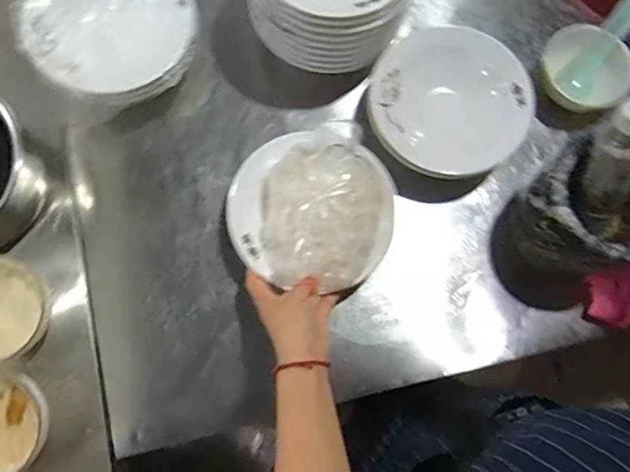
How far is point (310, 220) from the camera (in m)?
0.59
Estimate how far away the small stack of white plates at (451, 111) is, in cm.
68.9
